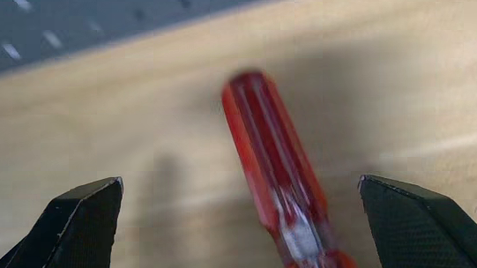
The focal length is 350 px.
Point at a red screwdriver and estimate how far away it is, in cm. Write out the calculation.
Position in the image: (280, 184)
Endpoints: (270, 234), (327, 209)
Span in pixels = √((327 - 270)² + (234 - 209)²) = 62 px
Actual span ≈ 2.1 cm
Depth = focal length · actual span / span in pixels = 350 · 2.1 / 62 = 11.9 cm
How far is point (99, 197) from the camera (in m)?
0.08
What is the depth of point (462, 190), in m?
0.12
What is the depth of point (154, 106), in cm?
16.6
